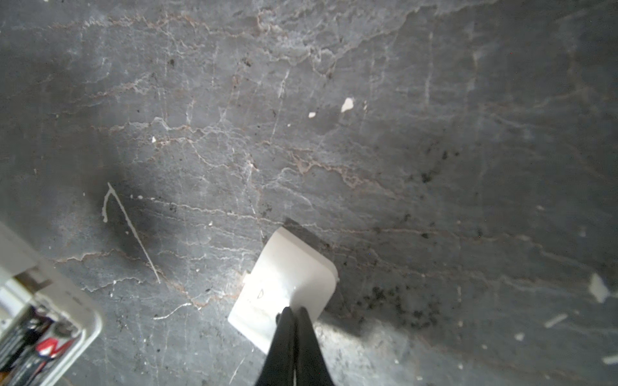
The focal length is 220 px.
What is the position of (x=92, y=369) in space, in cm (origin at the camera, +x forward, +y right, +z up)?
(15.7, -14.8, -12.1)

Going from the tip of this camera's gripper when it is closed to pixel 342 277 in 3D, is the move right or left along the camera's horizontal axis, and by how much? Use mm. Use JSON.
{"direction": "right", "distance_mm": 23}

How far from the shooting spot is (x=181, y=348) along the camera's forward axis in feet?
0.43

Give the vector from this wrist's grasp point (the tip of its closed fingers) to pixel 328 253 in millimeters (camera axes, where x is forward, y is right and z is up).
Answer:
(9, 16, 23)

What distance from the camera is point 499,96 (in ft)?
0.27

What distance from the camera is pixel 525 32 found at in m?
0.08

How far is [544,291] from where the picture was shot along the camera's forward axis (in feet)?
0.27

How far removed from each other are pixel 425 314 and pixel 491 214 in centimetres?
4.7

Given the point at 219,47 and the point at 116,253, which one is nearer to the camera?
the point at 219,47

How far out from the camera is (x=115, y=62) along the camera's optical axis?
133 millimetres

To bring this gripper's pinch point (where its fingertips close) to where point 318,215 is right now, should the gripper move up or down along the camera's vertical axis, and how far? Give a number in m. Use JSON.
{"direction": "up", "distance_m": 0.040}

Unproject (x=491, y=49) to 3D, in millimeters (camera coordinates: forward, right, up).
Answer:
(82, 74, 51)

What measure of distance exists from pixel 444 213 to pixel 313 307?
0.07m

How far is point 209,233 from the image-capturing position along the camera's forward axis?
0.12 metres

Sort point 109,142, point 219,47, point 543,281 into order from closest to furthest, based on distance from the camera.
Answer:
point 543,281, point 219,47, point 109,142

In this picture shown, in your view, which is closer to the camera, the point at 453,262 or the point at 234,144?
the point at 453,262

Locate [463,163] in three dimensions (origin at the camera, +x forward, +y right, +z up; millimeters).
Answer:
(86, 67, 11)

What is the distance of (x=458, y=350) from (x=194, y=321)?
135mm

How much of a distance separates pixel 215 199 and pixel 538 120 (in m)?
0.14

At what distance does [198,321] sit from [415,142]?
145 millimetres

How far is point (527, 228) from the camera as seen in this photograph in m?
0.08

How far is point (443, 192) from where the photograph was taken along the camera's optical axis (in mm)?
89

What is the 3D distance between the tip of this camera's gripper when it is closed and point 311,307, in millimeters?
9

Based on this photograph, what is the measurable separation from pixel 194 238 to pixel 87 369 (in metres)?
0.14

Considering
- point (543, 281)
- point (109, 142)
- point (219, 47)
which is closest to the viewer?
point (543, 281)

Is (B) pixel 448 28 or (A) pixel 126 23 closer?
(B) pixel 448 28

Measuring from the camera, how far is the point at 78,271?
6.10 inches
